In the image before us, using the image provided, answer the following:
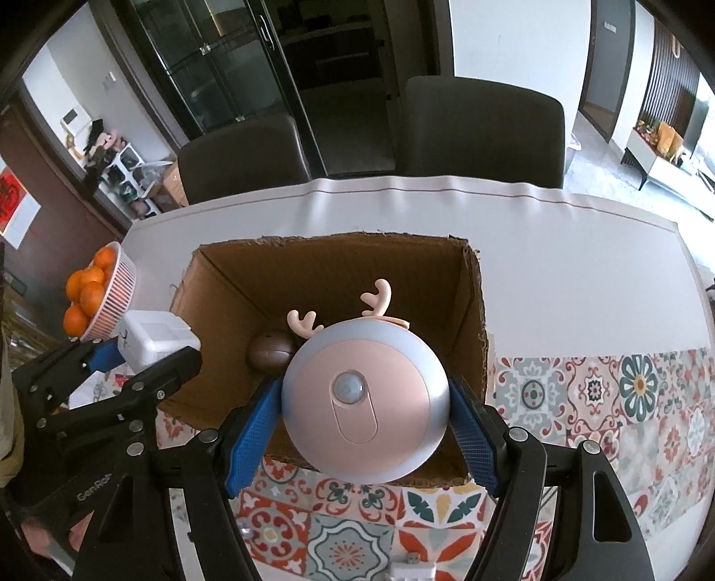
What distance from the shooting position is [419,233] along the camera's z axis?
366 millimetres

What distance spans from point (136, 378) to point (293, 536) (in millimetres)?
259

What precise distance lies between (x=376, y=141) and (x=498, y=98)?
1472 mm

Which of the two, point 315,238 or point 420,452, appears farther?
point 315,238

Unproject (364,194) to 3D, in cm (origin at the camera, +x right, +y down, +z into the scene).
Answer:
(0.5, -18.3, 41.8)

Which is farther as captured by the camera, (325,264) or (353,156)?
(353,156)

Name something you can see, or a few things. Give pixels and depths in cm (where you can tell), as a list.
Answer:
- brown ball (271, 351): 28.1 cm
- round pink deer-shaped night light (364, 402): 9.2 cm
- patterned tile cloth (603, 393)

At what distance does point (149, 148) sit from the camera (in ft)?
3.703

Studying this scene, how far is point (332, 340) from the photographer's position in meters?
0.102

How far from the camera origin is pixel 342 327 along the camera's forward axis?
0.106 meters

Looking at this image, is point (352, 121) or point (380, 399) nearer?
point (380, 399)

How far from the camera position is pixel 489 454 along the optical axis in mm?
66

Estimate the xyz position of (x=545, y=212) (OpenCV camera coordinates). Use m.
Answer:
(0.290, -0.151, 0.344)

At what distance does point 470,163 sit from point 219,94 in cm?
138.0

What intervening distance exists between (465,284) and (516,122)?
498mm

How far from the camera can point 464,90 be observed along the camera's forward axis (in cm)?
39.9

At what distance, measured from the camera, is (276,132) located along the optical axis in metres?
0.430

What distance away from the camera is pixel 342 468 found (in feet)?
0.313
